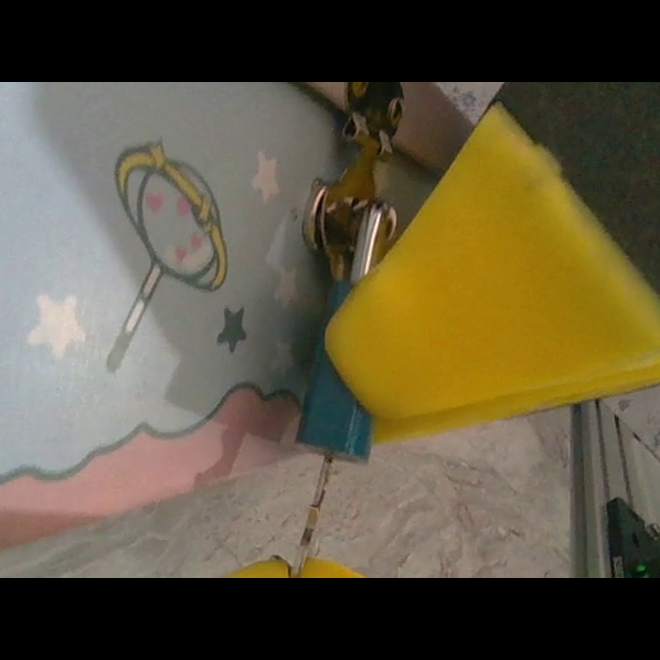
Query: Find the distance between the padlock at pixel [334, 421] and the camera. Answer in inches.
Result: 3.1 inches
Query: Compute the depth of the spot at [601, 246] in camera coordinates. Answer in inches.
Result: 2.5 inches
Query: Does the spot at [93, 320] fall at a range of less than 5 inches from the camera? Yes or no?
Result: Yes
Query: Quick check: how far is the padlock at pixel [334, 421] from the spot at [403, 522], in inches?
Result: 8.1 inches
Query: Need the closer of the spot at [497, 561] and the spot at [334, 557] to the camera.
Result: The spot at [334, 557]
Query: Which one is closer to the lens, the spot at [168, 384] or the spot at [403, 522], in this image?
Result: The spot at [168, 384]
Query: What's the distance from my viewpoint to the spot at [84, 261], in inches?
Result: 2.4 inches
